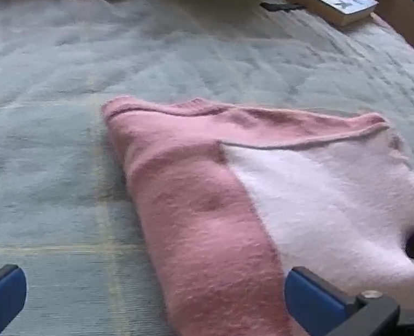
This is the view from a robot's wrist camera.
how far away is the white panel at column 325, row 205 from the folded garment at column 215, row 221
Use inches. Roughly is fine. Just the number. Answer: 3
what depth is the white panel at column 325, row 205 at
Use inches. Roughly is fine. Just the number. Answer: 11
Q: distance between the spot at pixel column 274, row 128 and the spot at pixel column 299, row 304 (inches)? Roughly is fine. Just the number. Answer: 9
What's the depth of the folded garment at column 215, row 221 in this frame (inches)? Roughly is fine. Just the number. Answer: 9
